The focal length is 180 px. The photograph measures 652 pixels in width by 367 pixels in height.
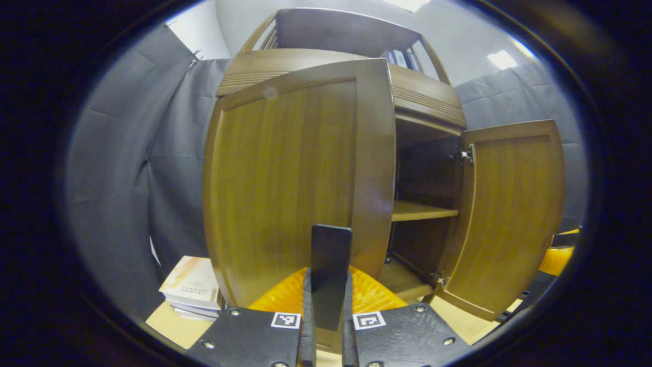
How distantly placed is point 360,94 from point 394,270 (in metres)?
0.701

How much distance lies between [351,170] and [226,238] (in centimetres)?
20.8

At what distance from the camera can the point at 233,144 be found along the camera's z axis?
0.206m

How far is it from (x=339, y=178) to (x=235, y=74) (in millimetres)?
344

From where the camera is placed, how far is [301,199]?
0.568 ft

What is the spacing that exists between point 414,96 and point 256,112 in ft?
1.166

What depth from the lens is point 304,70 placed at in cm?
16.8

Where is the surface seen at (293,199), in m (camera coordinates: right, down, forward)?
(-0.034, 0.018, 0.176)

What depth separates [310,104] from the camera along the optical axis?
0.168 metres

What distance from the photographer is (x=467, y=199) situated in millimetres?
369

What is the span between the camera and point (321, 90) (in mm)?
164

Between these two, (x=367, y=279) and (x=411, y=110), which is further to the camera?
(x=411, y=110)

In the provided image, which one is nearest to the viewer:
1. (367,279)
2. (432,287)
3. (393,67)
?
(367,279)

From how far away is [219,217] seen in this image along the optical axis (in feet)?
0.725

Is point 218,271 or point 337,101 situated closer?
point 337,101

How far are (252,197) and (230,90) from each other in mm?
258

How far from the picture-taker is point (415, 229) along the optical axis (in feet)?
2.019

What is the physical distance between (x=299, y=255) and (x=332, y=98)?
19.1 centimetres

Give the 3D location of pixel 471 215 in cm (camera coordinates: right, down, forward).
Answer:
(39.6, 9.6, 34.7)

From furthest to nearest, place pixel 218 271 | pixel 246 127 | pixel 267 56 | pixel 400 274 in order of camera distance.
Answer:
pixel 400 274
pixel 267 56
pixel 218 271
pixel 246 127

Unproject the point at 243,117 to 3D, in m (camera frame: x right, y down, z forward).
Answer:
(-0.108, -0.099, 0.198)

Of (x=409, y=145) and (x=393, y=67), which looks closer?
(x=393, y=67)

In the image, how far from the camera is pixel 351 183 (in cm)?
16.0
